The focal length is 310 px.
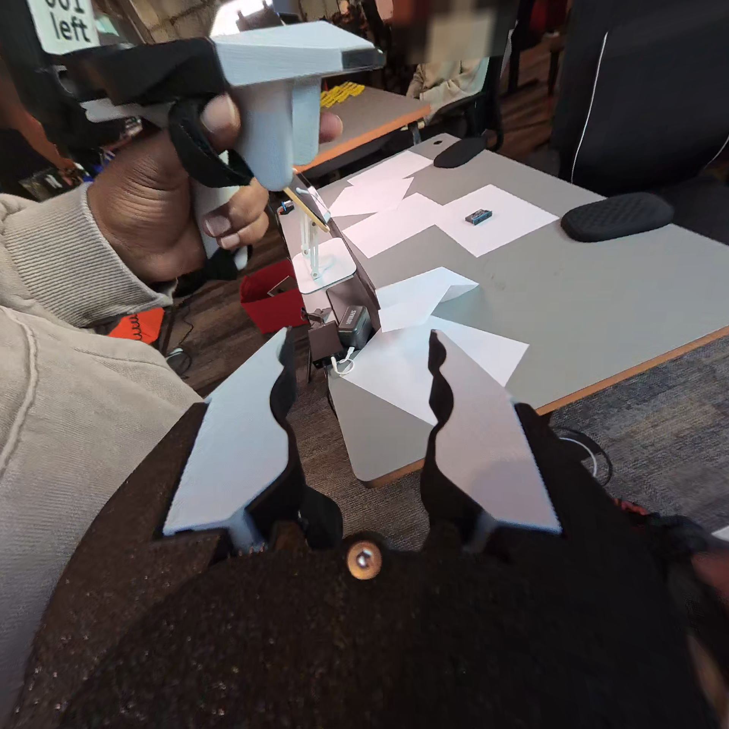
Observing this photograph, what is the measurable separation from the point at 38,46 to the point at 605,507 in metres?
0.287

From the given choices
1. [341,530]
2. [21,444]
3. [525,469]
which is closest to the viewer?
[525,469]

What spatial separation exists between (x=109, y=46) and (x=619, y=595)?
0.234 m

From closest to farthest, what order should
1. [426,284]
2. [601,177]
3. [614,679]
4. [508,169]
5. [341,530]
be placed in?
[614,679] < [426,284] < [341,530] < [508,169] < [601,177]

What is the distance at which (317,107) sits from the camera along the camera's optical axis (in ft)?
0.633

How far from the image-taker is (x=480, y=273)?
2.237 feet

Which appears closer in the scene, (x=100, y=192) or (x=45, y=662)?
(x=45, y=662)

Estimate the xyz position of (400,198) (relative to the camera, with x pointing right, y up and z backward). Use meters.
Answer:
(0.119, 0.547, -1.008)

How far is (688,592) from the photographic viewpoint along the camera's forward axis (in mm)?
388

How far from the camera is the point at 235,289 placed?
2.382 m

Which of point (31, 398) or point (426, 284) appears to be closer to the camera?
point (31, 398)

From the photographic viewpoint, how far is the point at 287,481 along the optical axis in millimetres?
70

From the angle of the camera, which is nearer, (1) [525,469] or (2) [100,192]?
(1) [525,469]

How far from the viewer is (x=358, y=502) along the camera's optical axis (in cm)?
113.1

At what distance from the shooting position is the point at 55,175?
2.795 metres

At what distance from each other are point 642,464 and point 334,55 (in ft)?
4.198

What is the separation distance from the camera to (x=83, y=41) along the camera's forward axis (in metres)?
0.163

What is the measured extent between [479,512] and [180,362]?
2281 millimetres

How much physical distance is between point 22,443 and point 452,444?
0.231 m

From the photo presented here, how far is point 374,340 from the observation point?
645 millimetres

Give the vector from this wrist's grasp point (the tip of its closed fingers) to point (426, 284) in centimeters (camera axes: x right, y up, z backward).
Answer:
(13.6, 16.0, -51.5)

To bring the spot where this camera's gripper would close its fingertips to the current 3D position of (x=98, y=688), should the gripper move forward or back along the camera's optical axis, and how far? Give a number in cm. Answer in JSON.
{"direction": "back", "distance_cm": 11.4}

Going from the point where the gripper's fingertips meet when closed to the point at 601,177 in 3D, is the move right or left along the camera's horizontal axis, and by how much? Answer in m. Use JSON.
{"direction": "right", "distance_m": 0.811}

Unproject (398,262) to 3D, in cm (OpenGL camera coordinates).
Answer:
(8.8, 26.4, -79.3)

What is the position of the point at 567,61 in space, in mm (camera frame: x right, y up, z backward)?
(638, 952, -960)

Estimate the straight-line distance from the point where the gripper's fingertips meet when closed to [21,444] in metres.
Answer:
0.198

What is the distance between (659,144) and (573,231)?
26.31 inches
